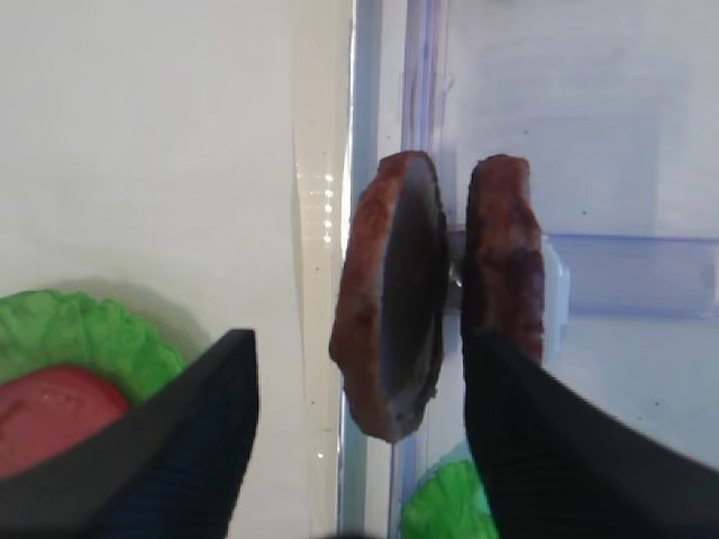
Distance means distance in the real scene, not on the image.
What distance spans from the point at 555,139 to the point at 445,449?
141 mm

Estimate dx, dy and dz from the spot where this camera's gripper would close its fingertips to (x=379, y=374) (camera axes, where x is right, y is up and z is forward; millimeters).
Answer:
(5, -7, 20)

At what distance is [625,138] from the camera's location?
8.60 inches

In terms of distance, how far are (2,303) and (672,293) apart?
0.277m

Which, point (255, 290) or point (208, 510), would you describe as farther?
point (255, 290)

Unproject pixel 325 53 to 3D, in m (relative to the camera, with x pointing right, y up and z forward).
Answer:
(-0.015, 0.081, 0.224)

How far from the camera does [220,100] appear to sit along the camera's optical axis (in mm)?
231

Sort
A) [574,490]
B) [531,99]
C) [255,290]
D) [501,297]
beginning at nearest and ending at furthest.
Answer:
[574,490] → [501,297] → [531,99] → [255,290]

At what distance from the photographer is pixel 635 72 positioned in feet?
0.705

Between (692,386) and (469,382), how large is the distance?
163 millimetres

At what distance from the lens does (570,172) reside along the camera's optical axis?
22.2 cm

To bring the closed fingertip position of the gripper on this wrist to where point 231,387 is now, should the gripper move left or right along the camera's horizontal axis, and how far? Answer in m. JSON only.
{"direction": "left", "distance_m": 0.023}

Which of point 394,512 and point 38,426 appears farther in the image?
point 394,512

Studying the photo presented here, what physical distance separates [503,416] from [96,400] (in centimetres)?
18.6

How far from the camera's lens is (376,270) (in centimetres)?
14.1

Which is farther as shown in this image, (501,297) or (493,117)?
(493,117)

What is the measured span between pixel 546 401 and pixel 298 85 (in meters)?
0.177

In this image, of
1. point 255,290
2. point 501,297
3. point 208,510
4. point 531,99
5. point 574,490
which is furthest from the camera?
point 255,290

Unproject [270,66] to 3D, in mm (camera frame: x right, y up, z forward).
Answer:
(-38, 77, 227)

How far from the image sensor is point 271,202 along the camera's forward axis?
0.235 m

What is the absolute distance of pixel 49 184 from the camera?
245 millimetres

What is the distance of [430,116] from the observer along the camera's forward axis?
225 mm

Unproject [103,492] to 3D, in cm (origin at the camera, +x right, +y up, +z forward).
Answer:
(-2.9, -2.7, 6.1)

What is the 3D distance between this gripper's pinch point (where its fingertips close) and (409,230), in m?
0.053

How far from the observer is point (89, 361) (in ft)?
0.765

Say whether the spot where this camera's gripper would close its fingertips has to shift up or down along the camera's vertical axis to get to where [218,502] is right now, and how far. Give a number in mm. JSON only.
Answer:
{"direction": "down", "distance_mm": 18}

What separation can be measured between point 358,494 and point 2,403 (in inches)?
6.12
